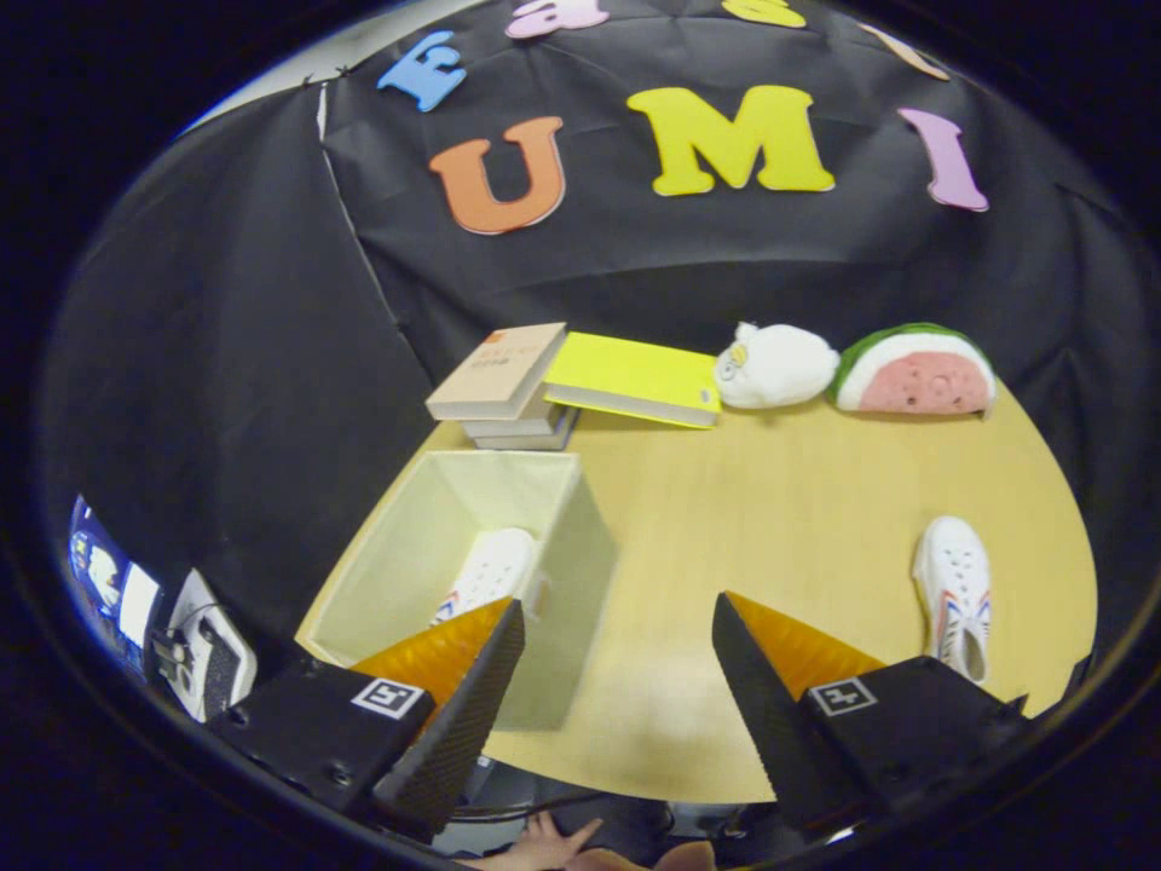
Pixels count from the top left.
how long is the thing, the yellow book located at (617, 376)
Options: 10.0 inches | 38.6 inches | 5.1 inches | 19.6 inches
10.0 inches
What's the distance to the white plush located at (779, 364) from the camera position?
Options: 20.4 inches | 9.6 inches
20.4 inches
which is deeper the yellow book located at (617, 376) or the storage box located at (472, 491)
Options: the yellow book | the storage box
the yellow book
